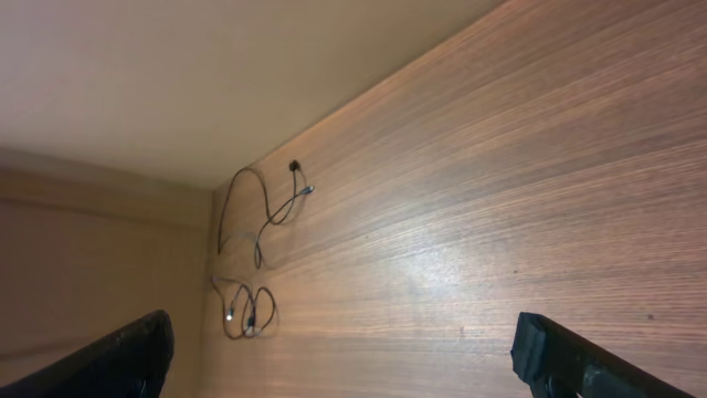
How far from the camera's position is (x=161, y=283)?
86.8cm

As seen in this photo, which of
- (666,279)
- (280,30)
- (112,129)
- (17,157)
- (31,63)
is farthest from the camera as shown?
(17,157)

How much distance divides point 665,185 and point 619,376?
0.314 m

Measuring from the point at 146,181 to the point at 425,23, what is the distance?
0.768 m

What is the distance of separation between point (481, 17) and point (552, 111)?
0.554ft

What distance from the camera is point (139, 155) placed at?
2.576 feet

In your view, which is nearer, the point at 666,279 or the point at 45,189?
the point at 666,279

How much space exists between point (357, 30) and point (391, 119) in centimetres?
13.3

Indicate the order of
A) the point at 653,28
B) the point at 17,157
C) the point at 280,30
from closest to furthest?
the point at 653,28 < the point at 280,30 < the point at 17,157

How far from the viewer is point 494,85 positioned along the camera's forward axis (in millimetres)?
421

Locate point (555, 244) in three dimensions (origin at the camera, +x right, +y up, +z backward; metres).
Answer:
(0.197, -0.045, -0.342)

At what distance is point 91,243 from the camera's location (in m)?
0.788

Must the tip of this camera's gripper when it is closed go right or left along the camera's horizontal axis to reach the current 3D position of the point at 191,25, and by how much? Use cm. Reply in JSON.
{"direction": "left", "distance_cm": 20.1}

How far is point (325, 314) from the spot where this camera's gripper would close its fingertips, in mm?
496

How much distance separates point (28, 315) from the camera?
694 millimetres

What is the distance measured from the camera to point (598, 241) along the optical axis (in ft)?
1.041

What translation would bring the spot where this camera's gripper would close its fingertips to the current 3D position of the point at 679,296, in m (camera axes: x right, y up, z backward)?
(0.254, -0.041, -0.178)

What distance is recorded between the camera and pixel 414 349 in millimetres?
435

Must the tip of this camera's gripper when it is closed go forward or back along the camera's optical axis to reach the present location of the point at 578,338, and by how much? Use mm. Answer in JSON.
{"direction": "back", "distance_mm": 19}

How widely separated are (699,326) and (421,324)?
0.250 meters

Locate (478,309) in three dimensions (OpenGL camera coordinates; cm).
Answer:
(13.9, -11.9, -38.5)

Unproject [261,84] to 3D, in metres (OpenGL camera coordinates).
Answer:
(-0.142, 0.182, -0.574)

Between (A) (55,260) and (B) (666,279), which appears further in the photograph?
(A) (55,260)

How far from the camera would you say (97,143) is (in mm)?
723

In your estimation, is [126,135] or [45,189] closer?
[126,135]

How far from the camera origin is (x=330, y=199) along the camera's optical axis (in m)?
0.608

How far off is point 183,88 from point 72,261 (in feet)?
1.598
